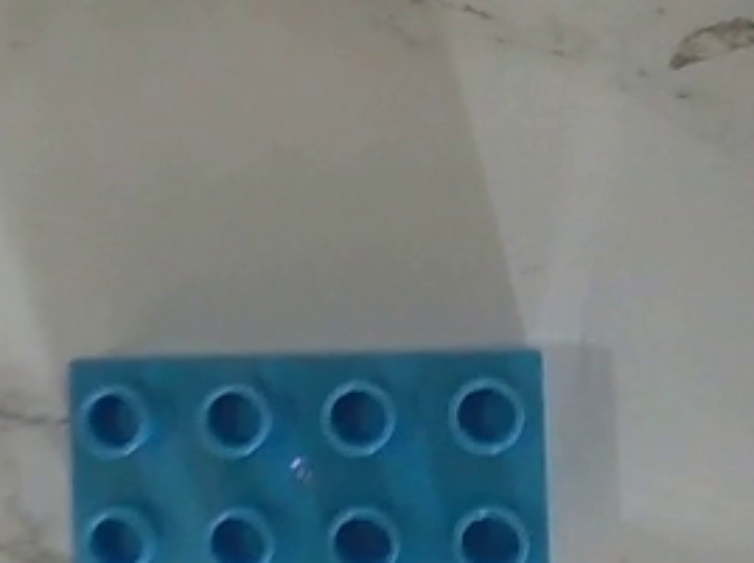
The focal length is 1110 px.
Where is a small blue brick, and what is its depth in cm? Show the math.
Pixel: (267, 474)
Edge pixels: (74, 470), (545, 470)
Apparent span = 545 - 74 = 471 px
Actual span ≈ 6.2 cm
Distance = focal length · actual span / apparent span = 1110 · 6.2 / 471 = 14.6 cm
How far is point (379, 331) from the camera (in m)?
0.163
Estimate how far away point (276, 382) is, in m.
0.145
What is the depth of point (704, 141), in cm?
15.7
